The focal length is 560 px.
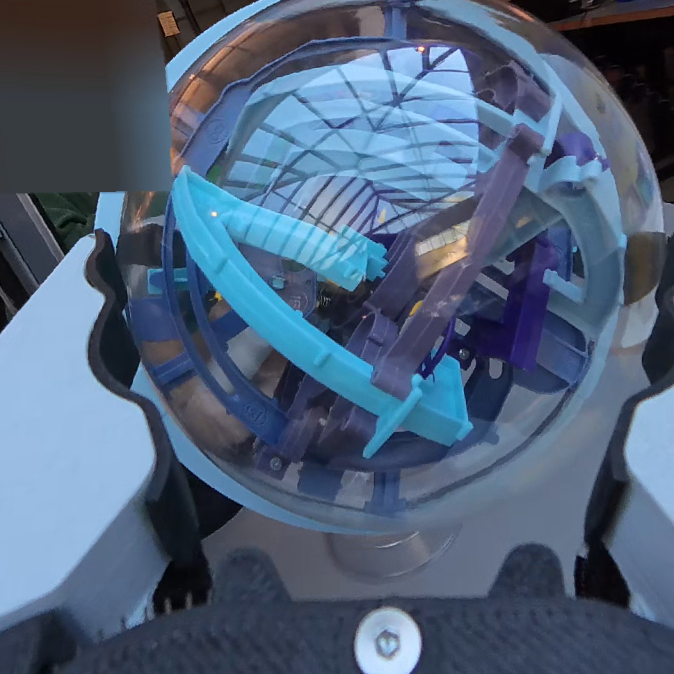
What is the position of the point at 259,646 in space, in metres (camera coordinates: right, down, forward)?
(-0.006, 0.027, 0.056)

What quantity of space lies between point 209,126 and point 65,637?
99 millimetres

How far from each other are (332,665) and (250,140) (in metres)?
0.104

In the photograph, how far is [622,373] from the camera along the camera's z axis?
448 mm

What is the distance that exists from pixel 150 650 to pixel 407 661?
0.023 metres

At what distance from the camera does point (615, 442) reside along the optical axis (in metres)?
0.073

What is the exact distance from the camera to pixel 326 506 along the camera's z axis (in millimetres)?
142

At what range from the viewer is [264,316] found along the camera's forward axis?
11.8 cm

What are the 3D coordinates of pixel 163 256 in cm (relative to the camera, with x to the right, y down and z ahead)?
(-3.9, -2.0, 13.1)

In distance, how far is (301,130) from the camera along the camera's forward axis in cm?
12.4

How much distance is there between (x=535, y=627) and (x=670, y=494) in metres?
0.026

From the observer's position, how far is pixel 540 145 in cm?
11.3

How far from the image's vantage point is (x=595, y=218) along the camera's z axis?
0.119 m

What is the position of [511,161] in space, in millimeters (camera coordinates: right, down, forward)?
(38, -39, 114)

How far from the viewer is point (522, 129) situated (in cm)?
11.3

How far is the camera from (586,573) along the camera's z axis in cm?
34.9
